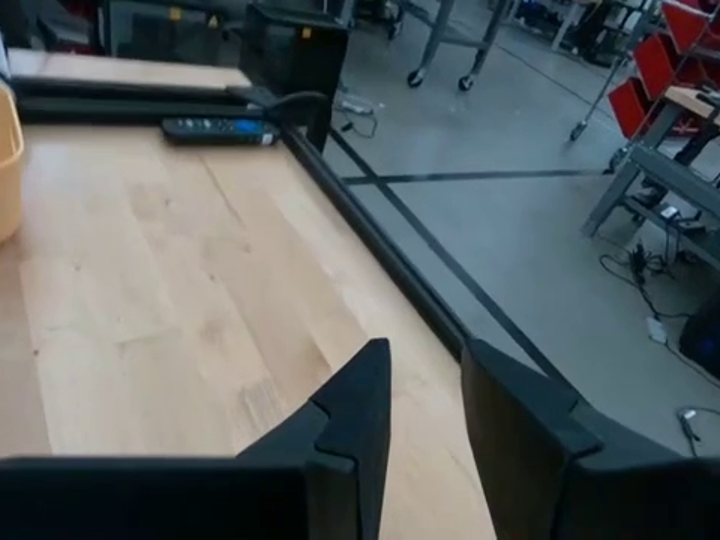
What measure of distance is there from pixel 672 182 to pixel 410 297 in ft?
7.944

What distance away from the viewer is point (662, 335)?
210.4 cm

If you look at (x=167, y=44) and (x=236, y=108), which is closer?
(x=236, y=108)

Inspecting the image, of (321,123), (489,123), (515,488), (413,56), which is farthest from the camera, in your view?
(413,56)

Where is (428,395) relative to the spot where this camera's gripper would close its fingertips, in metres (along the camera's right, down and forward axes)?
(0.040, 0.083, 0.282)

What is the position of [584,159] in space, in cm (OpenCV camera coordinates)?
(170.3, -83.5, 358.3)

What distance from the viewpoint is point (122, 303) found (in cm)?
37.6

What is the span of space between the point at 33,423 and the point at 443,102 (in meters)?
3.675

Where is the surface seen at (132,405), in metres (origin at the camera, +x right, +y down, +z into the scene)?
(-0.147, 0.088, 0.317)

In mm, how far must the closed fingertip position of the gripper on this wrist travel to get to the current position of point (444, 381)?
312

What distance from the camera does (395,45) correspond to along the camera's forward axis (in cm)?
436.5

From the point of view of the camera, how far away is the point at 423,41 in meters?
4.564

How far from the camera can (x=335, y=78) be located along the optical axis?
8.372 ft

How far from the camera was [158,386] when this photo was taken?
33.3cm

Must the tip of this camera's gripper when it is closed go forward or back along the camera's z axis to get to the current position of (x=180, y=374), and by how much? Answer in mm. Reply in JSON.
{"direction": "forward", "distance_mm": 236}

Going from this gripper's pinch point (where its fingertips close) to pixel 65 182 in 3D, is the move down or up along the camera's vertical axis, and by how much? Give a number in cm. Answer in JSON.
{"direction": "up", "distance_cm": 10.1}

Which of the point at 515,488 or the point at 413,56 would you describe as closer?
the point at 515,488

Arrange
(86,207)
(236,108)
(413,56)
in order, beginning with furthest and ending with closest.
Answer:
(413,56) > (236,108) > (86,207)

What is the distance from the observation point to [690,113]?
228.5cm

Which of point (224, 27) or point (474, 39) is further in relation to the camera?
point (474, 39)

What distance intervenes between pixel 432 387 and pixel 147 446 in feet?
0.701

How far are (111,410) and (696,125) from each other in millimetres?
3251

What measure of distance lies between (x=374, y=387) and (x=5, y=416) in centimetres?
30.8

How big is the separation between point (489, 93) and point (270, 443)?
177.44 inches

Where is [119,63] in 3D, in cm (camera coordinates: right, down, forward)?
(-32.2, -27.6, 65.9)

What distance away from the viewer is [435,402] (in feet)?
1.265

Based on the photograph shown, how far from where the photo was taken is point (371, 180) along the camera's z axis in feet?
7.910
